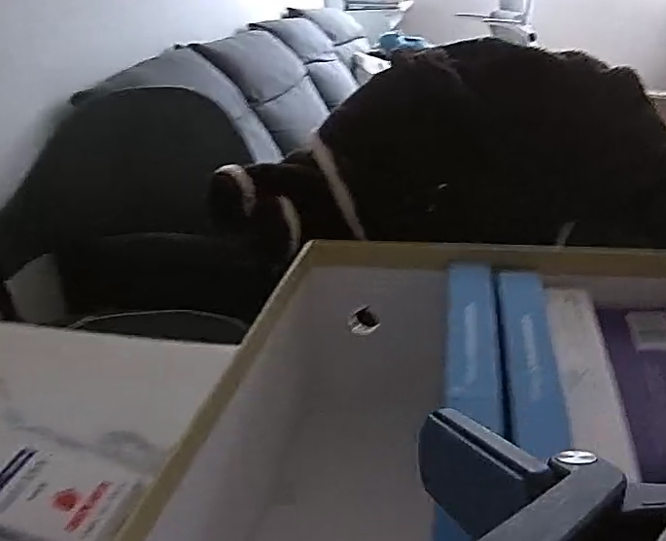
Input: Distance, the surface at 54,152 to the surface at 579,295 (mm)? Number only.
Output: 1006
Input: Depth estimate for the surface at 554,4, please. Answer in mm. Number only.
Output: 4236
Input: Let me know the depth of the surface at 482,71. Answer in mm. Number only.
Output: 994
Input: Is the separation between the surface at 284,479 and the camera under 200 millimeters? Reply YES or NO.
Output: NO.
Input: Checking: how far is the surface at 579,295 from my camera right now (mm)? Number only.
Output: 379
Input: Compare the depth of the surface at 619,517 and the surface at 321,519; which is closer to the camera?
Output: surface at 619,517
